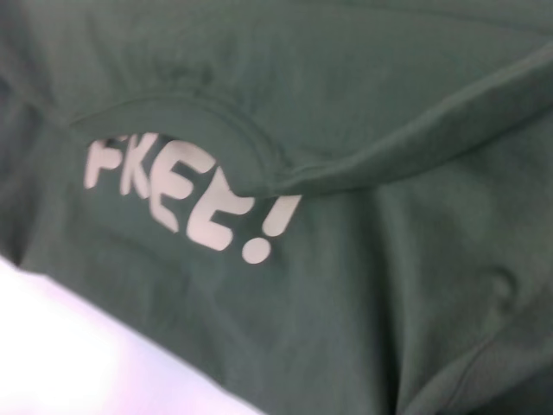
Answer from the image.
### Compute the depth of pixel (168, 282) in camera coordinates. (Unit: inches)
About 12.3 inches.

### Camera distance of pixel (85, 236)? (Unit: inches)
About 14.4 inches.

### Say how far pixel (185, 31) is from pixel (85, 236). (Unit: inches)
About 6.1 inches.

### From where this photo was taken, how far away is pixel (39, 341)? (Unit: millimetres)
About 367 millimetres.

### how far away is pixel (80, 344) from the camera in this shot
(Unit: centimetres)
About 34.1 centimetres.

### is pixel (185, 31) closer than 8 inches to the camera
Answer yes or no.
No.

